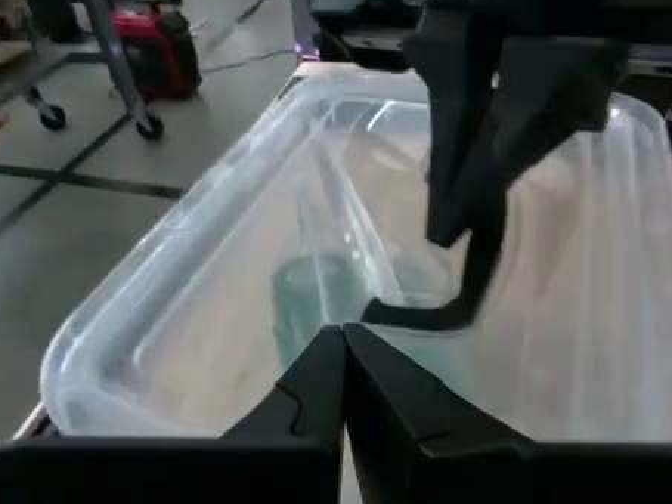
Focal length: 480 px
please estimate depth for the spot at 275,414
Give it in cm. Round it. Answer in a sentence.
The spot at 275,414 sits 6 centimeters from the camera.
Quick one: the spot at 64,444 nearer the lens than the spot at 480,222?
Yep
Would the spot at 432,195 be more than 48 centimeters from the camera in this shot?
Nope
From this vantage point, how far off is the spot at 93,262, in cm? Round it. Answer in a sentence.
Seen from the camera, the spot at 93,262 lies at a depth of 171 centimeters.
